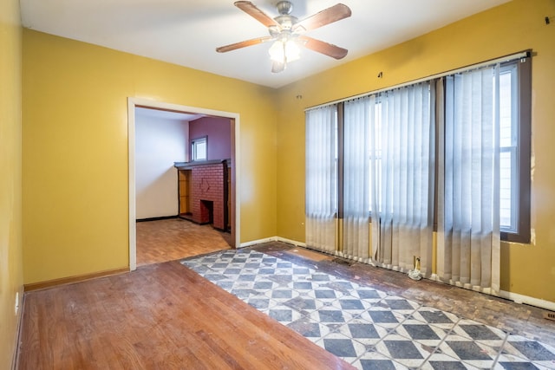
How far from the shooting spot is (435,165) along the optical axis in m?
2.92

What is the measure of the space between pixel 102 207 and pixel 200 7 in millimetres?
2481

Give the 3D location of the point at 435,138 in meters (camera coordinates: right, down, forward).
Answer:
(1.72, -0.51, 2.91)

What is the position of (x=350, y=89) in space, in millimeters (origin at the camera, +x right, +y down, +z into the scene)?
(1012, -1318, 3688)

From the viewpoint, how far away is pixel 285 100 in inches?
185

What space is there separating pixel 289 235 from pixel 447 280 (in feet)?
8.09

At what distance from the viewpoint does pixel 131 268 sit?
3.36 meters

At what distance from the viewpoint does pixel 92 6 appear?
2449 mm

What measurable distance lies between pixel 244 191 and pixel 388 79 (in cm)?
270

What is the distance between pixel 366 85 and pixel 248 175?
2282 mm

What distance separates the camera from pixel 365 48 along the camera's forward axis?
3330 millimetres

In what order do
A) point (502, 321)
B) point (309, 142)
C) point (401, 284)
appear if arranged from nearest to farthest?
1. point (502, 321)
2. point (401, 284)
3. point (309, 142)

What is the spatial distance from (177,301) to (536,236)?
331 cm

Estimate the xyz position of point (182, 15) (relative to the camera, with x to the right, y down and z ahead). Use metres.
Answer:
(-0.92, -1.65, 2.59)

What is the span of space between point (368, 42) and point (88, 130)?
3454 mm

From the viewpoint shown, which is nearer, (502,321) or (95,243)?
(502,321)

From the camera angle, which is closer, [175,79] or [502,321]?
[502,321]

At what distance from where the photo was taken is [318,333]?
2.00 metres

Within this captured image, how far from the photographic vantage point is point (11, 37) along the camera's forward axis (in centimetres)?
184

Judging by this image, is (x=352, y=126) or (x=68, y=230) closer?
(x=68, y=230)

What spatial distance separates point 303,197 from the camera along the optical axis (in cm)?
444

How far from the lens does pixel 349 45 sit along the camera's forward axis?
3.22m

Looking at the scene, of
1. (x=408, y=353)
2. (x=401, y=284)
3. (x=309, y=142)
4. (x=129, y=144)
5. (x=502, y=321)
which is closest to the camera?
(x=408, y=353)
